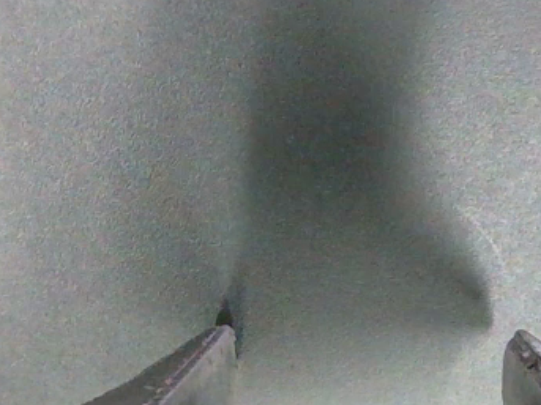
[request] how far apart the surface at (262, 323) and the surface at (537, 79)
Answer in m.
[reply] 0.079 m
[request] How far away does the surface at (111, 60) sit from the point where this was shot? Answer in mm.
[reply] 138 mm
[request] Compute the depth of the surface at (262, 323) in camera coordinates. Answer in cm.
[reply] 15.4 cm
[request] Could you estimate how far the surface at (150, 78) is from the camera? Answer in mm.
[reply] 138 mm
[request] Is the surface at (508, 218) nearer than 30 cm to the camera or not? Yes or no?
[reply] Yes
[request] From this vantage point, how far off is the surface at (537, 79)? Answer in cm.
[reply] 13.8 cm
